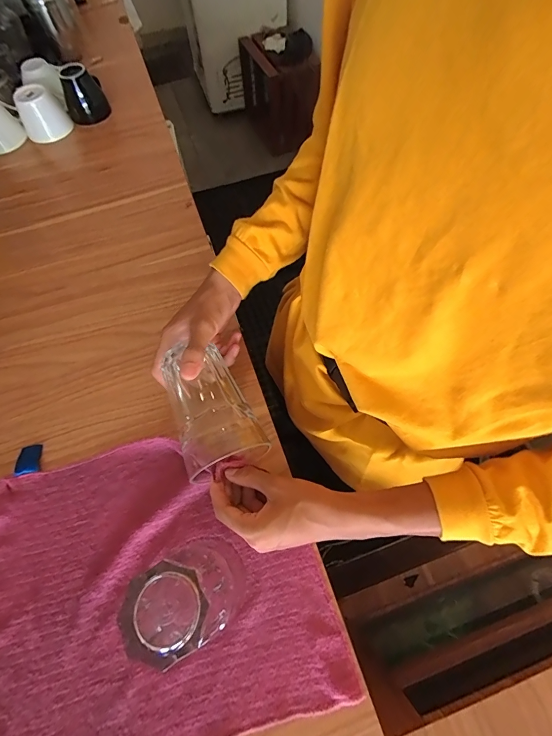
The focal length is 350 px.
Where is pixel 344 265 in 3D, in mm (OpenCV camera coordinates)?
(56, -83, 287)

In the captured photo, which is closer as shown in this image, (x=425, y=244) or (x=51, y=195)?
(x=425, y=244)

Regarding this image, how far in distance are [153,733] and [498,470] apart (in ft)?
1.270

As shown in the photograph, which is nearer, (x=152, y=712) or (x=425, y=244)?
(x=425, y=244)

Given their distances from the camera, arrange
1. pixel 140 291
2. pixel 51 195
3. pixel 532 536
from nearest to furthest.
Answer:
pixel 532 536
pixel 140 291
pixel 51 195

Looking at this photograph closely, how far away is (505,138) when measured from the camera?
159mm

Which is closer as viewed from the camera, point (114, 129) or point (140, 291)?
point (140, 291)

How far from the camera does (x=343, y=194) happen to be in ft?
0.860

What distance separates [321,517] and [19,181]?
77.8 centimetres

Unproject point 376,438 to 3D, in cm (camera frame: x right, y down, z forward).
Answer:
(11.3, 8.0, 39.6)

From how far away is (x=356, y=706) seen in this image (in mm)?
320

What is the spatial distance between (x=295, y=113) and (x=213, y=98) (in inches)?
24.09

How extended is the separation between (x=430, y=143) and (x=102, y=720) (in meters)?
0.521

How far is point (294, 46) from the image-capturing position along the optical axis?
1.812m

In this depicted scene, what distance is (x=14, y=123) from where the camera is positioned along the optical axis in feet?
2.381

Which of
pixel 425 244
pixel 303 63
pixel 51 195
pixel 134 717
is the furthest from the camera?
pixel 303 63

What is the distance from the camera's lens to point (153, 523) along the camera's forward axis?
38.5cm

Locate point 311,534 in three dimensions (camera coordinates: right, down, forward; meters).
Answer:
(0.033, 0.156, 0.329)

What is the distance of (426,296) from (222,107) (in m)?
2.553

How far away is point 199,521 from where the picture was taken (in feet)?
1.280

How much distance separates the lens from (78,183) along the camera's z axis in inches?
25.52

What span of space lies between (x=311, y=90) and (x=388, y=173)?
2.116m

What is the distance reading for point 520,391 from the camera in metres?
0.225
